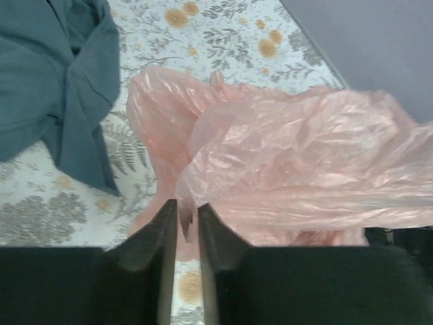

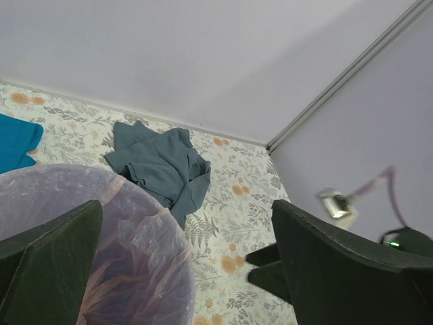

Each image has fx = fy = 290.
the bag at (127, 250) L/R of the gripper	left
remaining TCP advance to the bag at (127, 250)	0.072 m
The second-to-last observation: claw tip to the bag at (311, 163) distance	0.081 m
